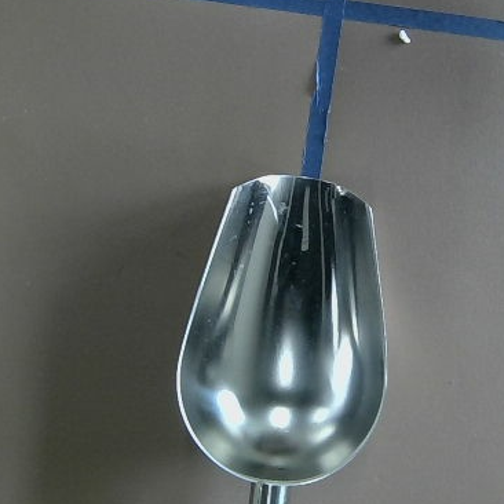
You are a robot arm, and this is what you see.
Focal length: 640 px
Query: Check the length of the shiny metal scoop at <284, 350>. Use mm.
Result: 148 millimeters.
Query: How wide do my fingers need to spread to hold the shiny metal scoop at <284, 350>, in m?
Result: 0.097 meters.
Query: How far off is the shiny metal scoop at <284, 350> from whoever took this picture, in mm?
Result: 299 millimeters.
